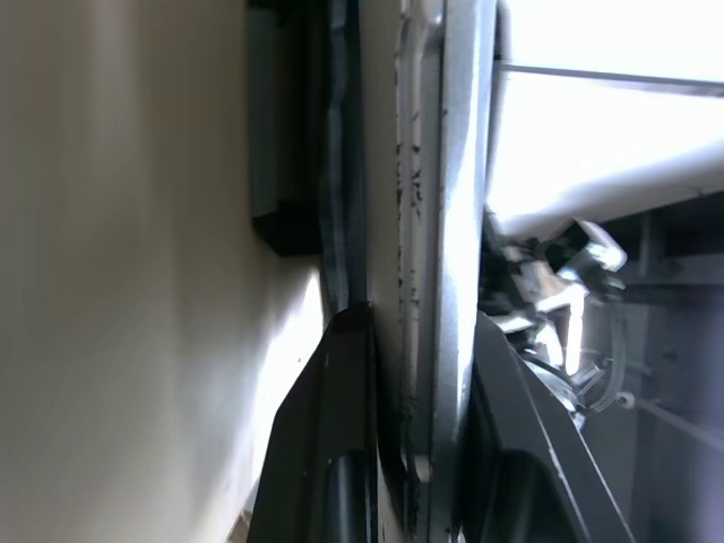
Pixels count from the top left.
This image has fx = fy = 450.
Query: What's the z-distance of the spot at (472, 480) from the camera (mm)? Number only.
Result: 63
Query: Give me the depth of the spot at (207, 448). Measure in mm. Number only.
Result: 100
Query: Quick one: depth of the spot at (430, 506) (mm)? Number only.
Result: 66
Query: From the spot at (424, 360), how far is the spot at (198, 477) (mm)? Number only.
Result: 66
